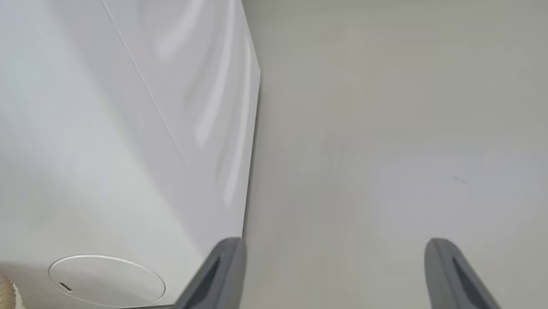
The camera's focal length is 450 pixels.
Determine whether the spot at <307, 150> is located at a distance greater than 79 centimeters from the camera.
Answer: No.
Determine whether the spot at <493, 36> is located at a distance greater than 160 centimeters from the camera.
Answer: No.
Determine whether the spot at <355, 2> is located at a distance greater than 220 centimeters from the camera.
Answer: No.
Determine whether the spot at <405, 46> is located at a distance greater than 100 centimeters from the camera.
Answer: No.
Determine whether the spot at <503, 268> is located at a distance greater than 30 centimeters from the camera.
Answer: Yes.
